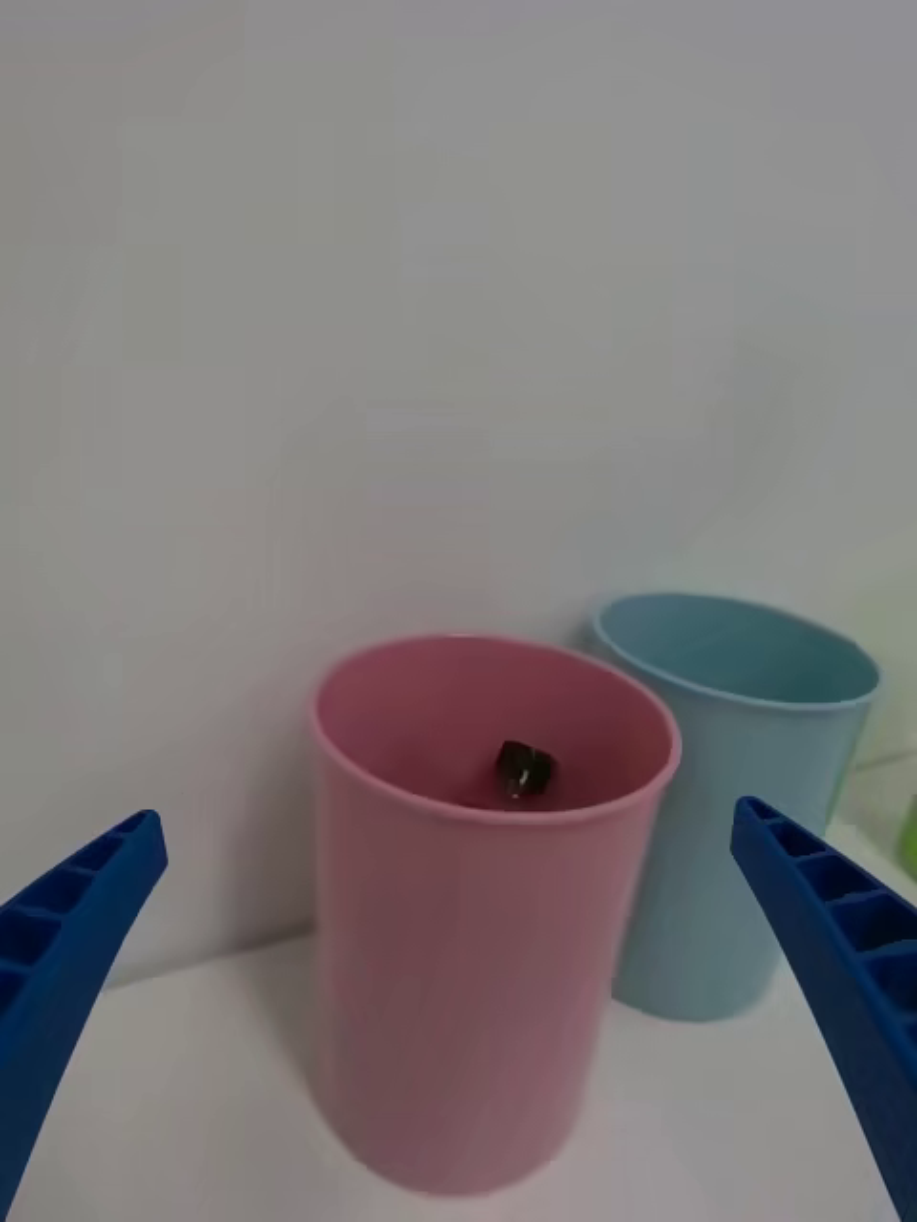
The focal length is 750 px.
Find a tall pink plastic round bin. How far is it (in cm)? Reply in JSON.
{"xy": [493, 917], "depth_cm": 28.4}
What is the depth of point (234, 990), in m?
0.445
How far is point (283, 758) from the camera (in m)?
0.437
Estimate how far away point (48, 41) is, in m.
0.284
